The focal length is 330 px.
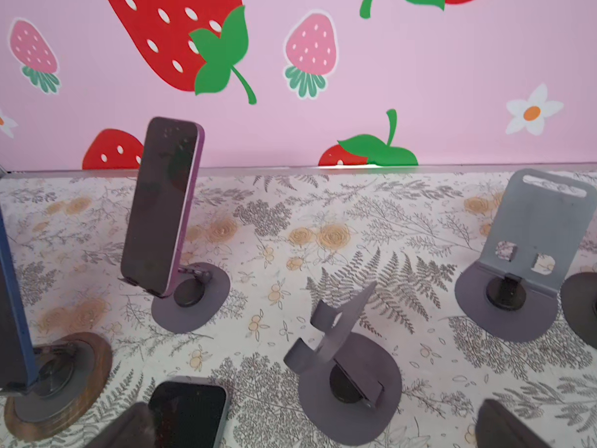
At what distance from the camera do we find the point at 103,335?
1.175 ft

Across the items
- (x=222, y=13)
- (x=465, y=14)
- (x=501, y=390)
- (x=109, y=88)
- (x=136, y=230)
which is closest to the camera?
(x=501, y=390)

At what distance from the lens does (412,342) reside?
29.2 cm

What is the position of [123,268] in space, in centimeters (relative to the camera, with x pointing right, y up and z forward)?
(-16.7, -4.0, 32.8)

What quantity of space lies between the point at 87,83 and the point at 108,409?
1.438 ft

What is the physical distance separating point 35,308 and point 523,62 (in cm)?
62.8

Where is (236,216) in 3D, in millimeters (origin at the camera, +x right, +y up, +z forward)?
(-82, 9, 450)

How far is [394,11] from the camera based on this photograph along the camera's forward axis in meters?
0.371

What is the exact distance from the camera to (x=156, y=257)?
305 millimetres

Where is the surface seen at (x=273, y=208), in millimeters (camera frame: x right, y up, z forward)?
(-33, 19, 447)

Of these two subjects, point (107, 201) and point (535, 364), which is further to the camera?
point (107, 201)

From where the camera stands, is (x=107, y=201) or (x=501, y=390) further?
(x=107, y=201)

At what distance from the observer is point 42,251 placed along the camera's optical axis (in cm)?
47.1

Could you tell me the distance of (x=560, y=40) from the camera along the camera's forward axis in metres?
0.353

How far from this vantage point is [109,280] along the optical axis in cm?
41.2

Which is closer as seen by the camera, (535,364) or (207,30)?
(535,364)

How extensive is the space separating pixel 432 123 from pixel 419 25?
116mm

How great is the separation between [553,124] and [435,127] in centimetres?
14.4

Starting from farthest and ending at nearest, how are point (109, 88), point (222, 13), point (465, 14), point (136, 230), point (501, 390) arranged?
point (109, 88) > point (222, 13) > point (465, 14) > point (136, 230) > point (501, 390)

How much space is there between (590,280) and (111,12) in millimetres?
615

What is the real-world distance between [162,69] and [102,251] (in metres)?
0.248

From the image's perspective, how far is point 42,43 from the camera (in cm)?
49.2

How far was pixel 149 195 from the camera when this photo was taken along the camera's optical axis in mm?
316
